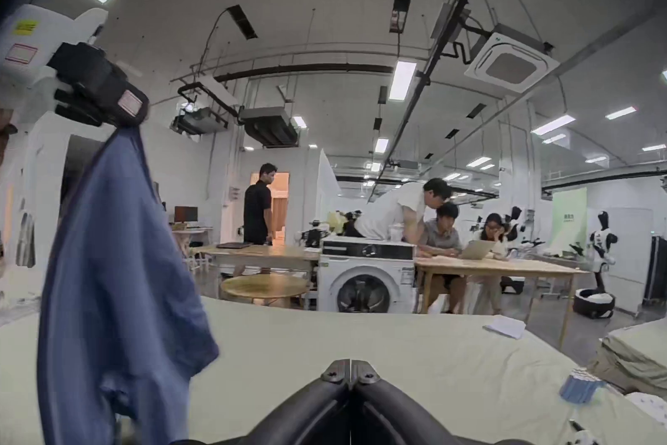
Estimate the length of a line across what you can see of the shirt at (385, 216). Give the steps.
Physical size: about 62.7 cm
Endpoints: (359, 232), (423, 194)
Size in pixels = sqrt((423 - 359)^2 + (232 - 194)^2) = 74 px
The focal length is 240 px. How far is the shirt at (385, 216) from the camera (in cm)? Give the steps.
Distance = focal length * physical size / size in pixels = 240 * 62.7 / 74 = 203.4 cm
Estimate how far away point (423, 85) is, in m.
3.383
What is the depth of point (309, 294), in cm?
176.0
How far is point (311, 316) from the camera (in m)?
0.935
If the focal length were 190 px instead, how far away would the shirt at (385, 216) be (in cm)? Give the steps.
Distance = focal length * physical size / size in pixels = 190 * 62.7 / 74 = 161.0 cm
